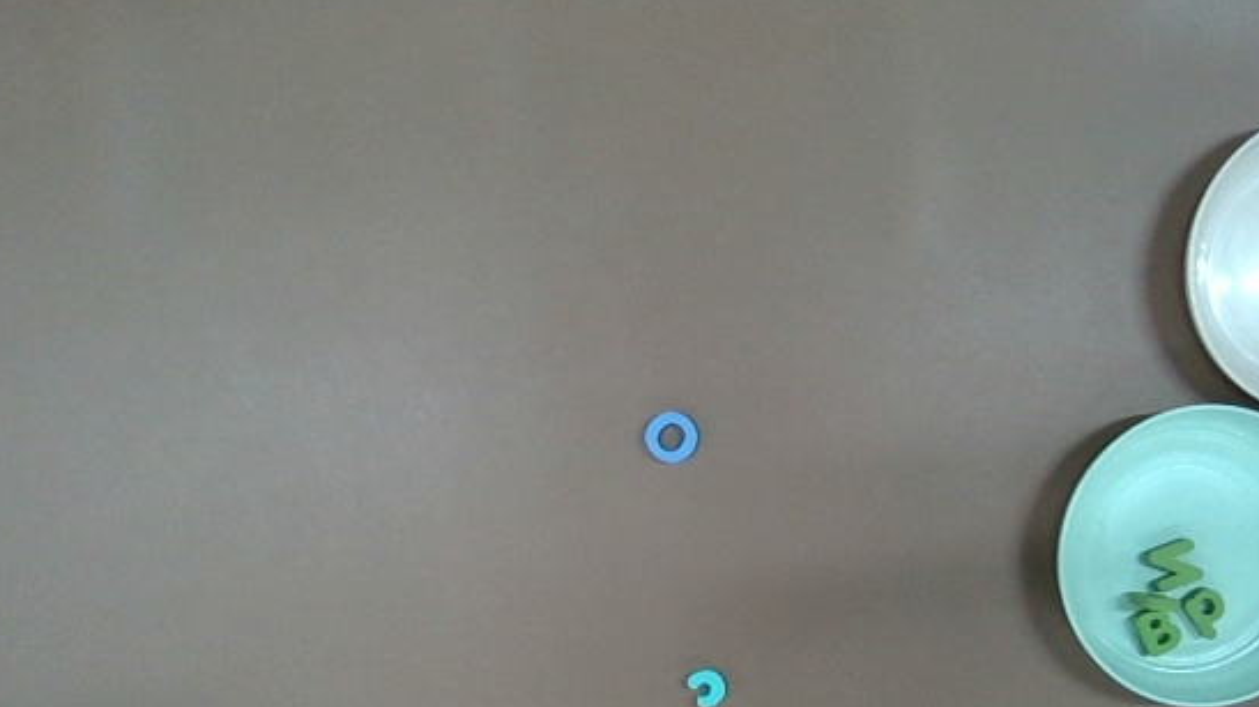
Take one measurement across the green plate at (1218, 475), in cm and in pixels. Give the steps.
True size ≈ 19.7 cm
Opposite edges: (1207, 406), (1207, 705)
Size in pixels = 705 - 406 = 299 px
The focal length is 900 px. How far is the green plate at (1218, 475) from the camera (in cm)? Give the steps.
Depth = focal length × true size / size in pixels = 900 × 19.7 / 299 = 59.3 cm
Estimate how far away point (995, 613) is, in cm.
59.9
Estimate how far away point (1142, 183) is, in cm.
58.7
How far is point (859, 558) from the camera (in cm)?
59.4
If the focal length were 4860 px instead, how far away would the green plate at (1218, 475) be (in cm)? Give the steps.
Depth = focal length × true size / size in pixels = 4860 × 19.7 / 299 = 320.2 cm
